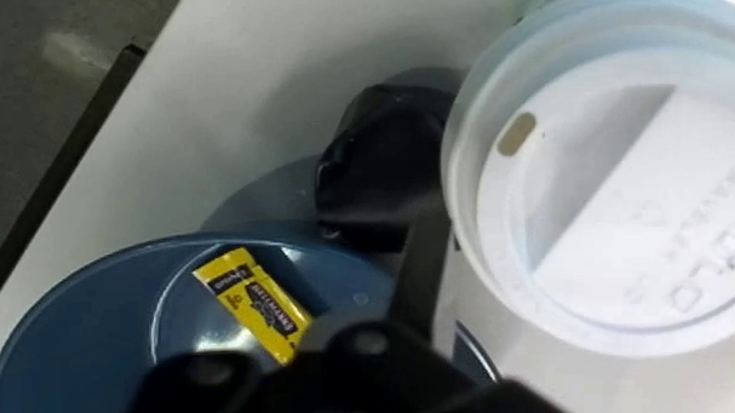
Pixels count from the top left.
From the viewpoint of this photo, the spot at pixel <248, 308> is 35.2 centimeters away.
Compared with the spot at pixel <392, 161>, the spot at pixel <688, 390> is farther from the lens by 8.5 centimeters.
For the spot at pixel <326, 224> versus the spot at pixel <511, 87>, the deeper object is the spot at pixel <326, 224>.
Seen from the camera, the spot at pixel <17, 11> lies at a depth of 129.2 centimeters.
Straight-line distance, the spot at pixel <688, 390> to the spot at pixel <326, 224>: 18.2 centimeters.
Relative to the camera, the spot at pixel <384, 16> sits at a depth of 30.2 centimeters.
